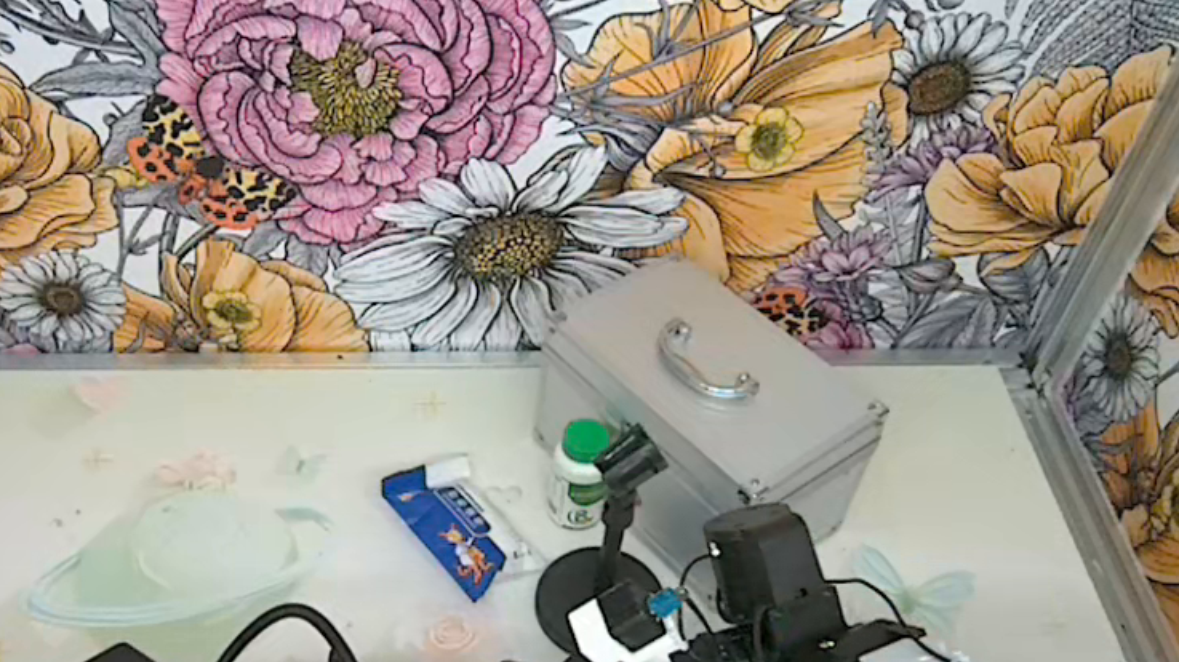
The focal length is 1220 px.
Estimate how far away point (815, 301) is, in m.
1.228
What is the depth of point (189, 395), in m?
1.224
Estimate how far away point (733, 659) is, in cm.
77.5
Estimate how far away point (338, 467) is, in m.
1.145
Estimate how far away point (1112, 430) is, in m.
1.181
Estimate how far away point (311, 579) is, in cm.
107.3
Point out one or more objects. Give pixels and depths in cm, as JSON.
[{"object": "white bottle green cap", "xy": [575, 498], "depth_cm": 107.2}, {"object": "blue white bandage packet", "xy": [440, 499], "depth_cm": 107.9}]
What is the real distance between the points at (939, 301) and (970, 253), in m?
0.062
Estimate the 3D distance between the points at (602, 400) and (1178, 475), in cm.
52.3
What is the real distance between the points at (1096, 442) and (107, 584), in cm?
96.6
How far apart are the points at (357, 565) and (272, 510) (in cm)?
10.1
